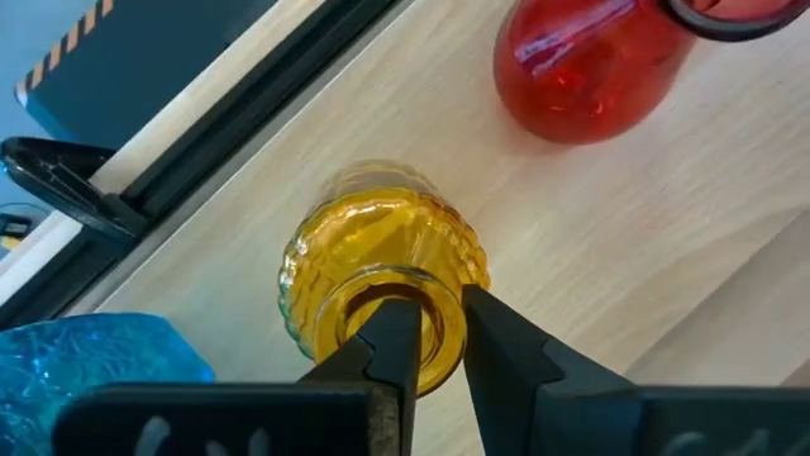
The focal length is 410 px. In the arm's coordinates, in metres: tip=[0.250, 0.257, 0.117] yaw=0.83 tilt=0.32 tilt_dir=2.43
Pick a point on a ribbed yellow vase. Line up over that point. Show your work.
Ribbed yellow vase: pixel (379, 247)
Where the gripper would land: (445, 302)
Offset right in the image ≈ -0.017 m
Offset up in the image ≈ 0.016 m
Image right, in the arm's axes = (cos(yaw), sin(yaw)) = (cos(0.83), sin(0.83)) = (0.675, 0.738)
Image up, in the arm's axes = (-sin(yaw), cos(yaw)) = (-0.738, 0.675)
Move = offset right × image right + offset up × image up = -0.017 × (0.675, 0.738) + 0.016 × (-0.738, 0.675) = (-0.023, -0.002) m
New position = tip + move = (0.250, 0.257) + (-0.023, -0.002) = (0.227, 0.255) m
Distance to move = √((-0.023)² + (-0.002)²) = 0.023 m
Lined up already (within 0.02 m)? 0.023 ≥ 0.02, so no
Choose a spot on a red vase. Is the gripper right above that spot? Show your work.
Red vase: pixel (589, 70)
Where the gripper would land: (445, 302)
Offset right in the image ≈ 0.050 m
Offset up in the image ≈ 0.071 m
Image right, in the arm's axes = (cos(yaw), sin(yaw)) = (cos(0.83), sin(0.83)) = (0.675, 0.738)
Image up, in the arm's axes = (-sin(yaw), cos(yaw)) = (-0.738, 0.675)
Move = offset right × image right + offset up × image up = 0.050 × (0.675, 0.738) + 0.071 × (-0.738, 0.675) = (-0.019, 0.085) m
New position = tip + move = (0.250, 0.257) + (-0.019, 0.085) = (0.231, 0.342) m
Distance to move = √((-0.019)² + 0.085²) = 0.087 m
Lined up (within 0.02 m)? 0.087 ≥ 0.02, so no
